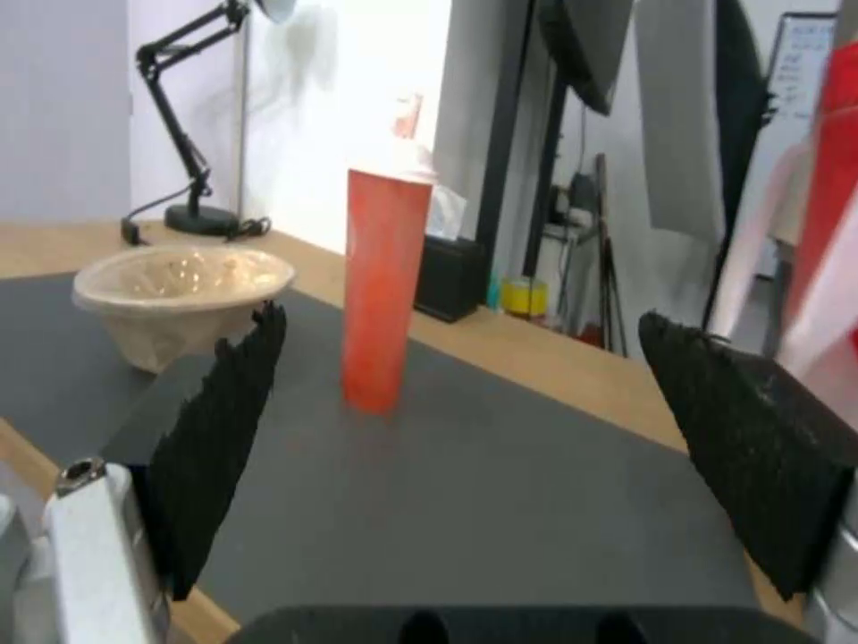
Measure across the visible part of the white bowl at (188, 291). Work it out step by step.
True size ~ 19.2 cm
Opposite edges: (106, 326), (274, 256)
Size in pixels = sqrt((274 - 106)**2 + (326 - 256)**2) = 182 px
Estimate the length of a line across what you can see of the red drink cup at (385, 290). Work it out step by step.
True size ~ 6.3 cm
Opposite edges: (346, 289), (415, 292)
Size in pixels = sqrt((415 - 346)**2 + (292 - 289)**2) = 69 px
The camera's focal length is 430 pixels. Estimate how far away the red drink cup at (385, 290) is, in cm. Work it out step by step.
Distance from the camera = focal length * true size / size in pixels = 430 * 6.3 / 69 = 39.3 cm
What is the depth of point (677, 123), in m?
1.564
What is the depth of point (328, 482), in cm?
34.8
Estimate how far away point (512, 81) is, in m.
0.901
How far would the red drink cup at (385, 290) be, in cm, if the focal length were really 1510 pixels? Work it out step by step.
Distance from the camera = focal length * true size / size in pixels = 1510 * 6.3 / 69 = 137.9 cm
